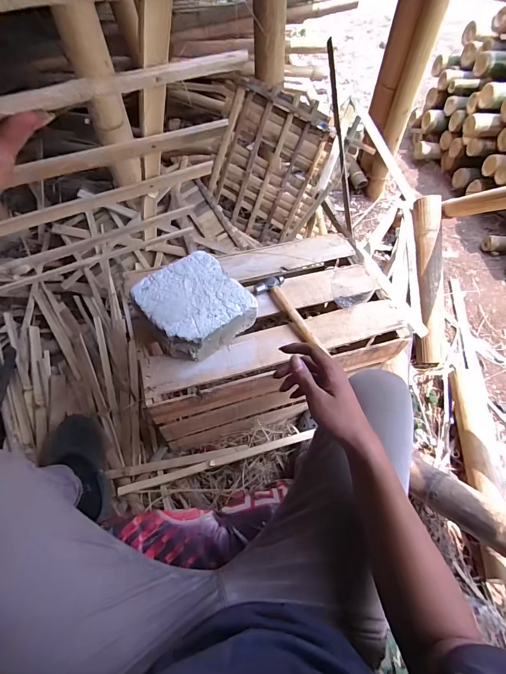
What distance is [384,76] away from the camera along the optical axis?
118.2cm

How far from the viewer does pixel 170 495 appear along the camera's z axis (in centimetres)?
83.4

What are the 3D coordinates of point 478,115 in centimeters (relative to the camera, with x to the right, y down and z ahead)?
(90.8, -89.3, 134.1)

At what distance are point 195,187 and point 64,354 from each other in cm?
71.8

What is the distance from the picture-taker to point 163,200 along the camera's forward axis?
1.19m

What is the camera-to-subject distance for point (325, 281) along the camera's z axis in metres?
0.84

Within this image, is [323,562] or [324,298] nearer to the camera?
[323,562]

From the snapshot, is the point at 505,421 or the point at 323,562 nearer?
the point at 323,562

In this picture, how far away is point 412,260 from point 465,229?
73.6cm

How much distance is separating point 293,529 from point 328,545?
0.168 feet

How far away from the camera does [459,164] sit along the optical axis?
151.8cm

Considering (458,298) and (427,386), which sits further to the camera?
(458,298)

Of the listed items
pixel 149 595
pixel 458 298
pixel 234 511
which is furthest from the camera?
pixel 458 298

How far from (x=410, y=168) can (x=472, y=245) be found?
0.51m

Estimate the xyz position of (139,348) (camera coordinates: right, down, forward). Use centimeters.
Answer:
(-24.3, 2.5, 73.5)

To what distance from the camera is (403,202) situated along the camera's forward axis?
3.601ft

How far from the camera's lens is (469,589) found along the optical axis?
795 millimetres

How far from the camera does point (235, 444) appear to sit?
35.78 inches

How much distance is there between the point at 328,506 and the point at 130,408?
64.1 centimetres

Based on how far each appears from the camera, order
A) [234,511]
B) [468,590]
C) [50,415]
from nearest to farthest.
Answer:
[234,511] → [468,590] → [50,415]

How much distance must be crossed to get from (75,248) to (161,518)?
479 mm

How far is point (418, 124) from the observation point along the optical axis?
5.627ft

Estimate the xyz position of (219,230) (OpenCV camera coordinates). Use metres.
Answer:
(-0.119, -0.380, 1.211)
